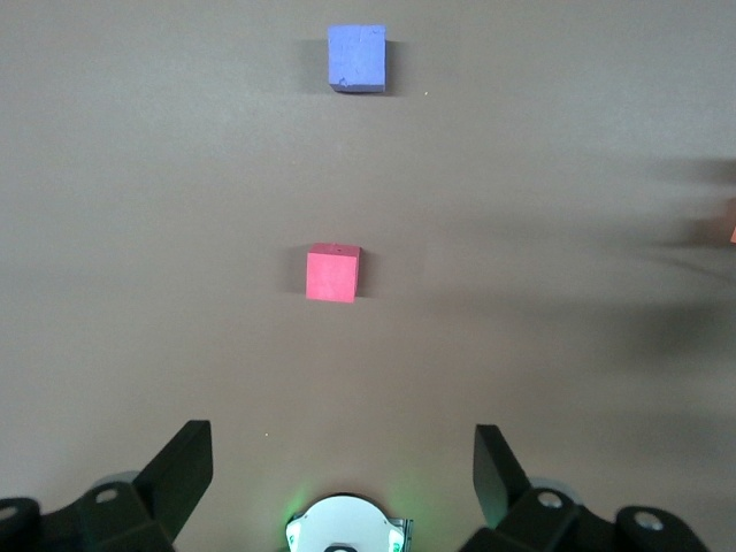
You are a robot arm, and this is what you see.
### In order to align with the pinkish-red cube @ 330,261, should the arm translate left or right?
left

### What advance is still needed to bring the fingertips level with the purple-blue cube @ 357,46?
about 13.2 inches

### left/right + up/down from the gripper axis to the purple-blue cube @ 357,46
0.2 inches left, 11.2 inches up

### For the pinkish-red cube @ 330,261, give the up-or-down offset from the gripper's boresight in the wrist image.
2.1 inches up

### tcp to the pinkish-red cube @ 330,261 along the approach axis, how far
about 15.0 inches

